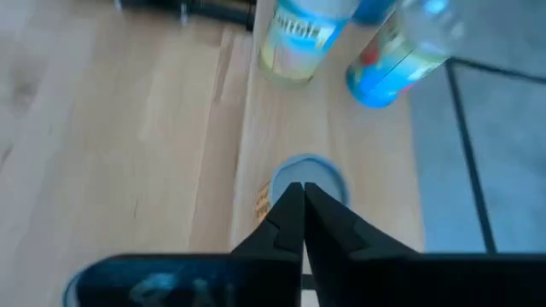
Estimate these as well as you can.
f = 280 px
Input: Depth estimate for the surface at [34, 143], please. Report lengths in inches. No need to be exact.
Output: Close to 14 inches.
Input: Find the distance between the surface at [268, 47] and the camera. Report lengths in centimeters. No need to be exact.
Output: I'd estimate 28 centimeters.
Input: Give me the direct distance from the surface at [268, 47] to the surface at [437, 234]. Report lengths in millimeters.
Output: Just about 1522 millimeters.
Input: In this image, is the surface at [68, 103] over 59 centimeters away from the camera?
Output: nope
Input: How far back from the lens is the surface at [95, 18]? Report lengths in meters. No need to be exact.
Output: About 0.44 meters.
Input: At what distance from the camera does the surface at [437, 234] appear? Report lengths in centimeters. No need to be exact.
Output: I'd say 141 centimeters.
